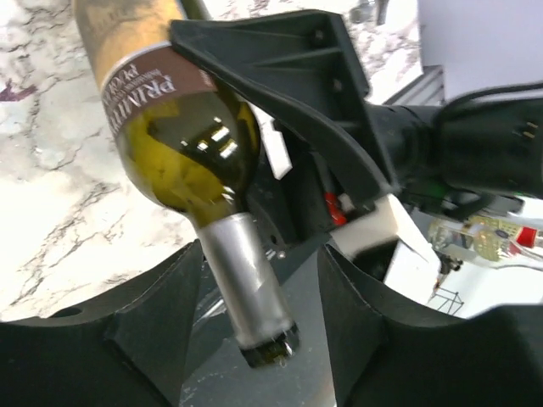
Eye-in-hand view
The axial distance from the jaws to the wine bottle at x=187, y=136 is 3.7 centimeters.
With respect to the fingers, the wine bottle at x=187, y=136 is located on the left.
